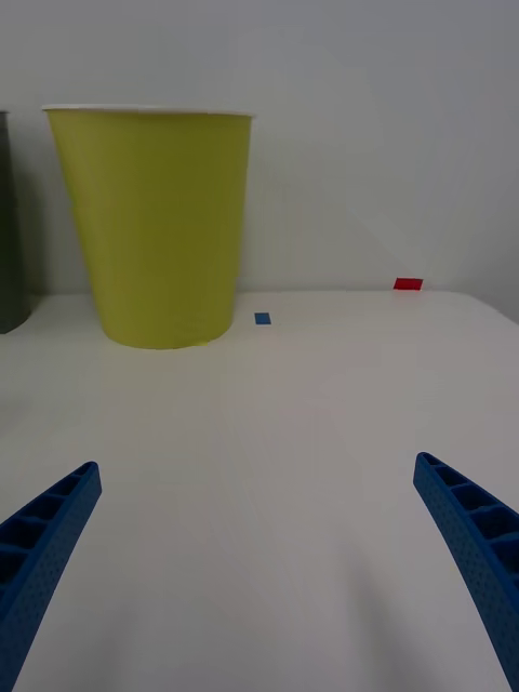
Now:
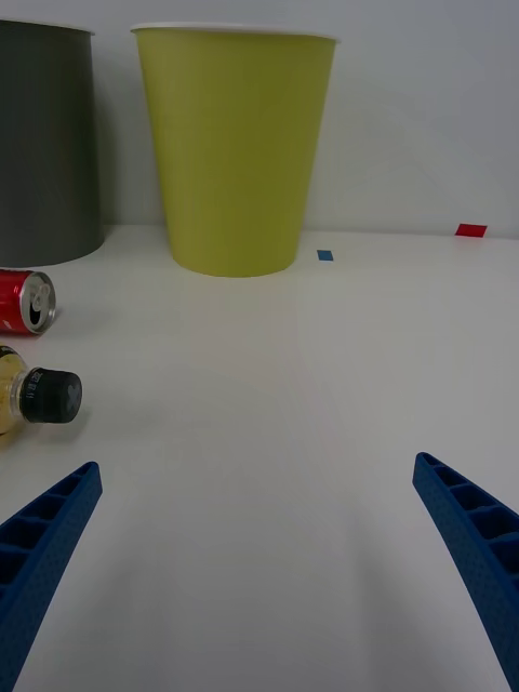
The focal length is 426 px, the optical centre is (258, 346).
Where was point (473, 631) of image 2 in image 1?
out of view
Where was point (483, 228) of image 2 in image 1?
[420, 282]
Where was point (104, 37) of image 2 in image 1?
[25, 113]
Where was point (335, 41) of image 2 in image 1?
[251, 117]
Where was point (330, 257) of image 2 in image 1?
[268, 321]
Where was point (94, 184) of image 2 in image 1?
[16, 258]
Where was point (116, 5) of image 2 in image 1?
[37, 84]
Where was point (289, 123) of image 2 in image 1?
[211, 195]
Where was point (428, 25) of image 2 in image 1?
[345, 100]
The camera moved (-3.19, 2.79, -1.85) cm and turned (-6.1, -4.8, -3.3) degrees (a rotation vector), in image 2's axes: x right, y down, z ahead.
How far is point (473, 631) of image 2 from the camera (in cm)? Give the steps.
Match in image 1: out of view, so can't triangulate
Depth by eye: about 18.0 cm
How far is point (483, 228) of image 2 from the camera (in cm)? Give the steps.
Match in image 1: (420, 282)
Lens distortion: small
With the camera's turn undone = (420, 282) rotated by (6.1, 4.8, 3.3) degrees = (471, 243)
Disparity in y = 243 - 228 = 15 px
Pixels from centre = 243 - 346 = -103 px
Depth = (focal length * move down - pixels from centre * move ahead) / disparity = (426 * 2.79 - (-103) * (-1.85)) / 15 = (1188.54 - 190.55) / 15 = 997.99 / 15 = 66.5 cm
